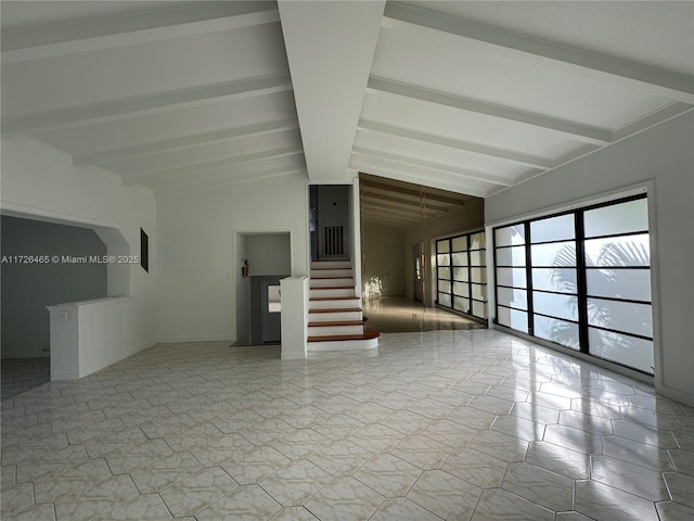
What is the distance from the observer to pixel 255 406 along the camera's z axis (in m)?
3.61

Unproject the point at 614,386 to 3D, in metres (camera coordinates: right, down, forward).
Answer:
(2.79, 1.32, 3.90)

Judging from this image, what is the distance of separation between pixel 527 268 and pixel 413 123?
3288 millimetres

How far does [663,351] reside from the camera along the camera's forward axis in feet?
11.9

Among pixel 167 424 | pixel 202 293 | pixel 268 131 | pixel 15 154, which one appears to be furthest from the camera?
pixel 202 293

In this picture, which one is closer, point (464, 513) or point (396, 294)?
point (464, 513)

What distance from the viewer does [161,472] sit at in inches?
95.9

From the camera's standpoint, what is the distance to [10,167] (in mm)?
3721

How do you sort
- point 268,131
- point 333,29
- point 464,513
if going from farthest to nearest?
point 268,131
point 333,29
point 464,513

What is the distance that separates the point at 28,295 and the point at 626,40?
8494 millimetres

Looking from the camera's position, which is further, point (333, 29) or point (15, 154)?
point (15, 154)

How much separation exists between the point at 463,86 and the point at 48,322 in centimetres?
731

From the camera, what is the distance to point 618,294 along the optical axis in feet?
14.3

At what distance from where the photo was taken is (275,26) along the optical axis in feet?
9.28

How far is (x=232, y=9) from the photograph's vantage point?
8.39 ft

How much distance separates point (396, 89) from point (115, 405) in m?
4.20

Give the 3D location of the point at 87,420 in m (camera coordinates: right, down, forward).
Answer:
(-2.33, 1.43, 3.36)

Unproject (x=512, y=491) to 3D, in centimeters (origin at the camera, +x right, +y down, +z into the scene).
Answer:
(95, 133, 216)

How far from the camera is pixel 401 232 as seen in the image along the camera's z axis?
7.58 metres

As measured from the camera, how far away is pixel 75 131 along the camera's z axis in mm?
3996

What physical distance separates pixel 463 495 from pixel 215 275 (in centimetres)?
591

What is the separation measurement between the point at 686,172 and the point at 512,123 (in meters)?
1.64
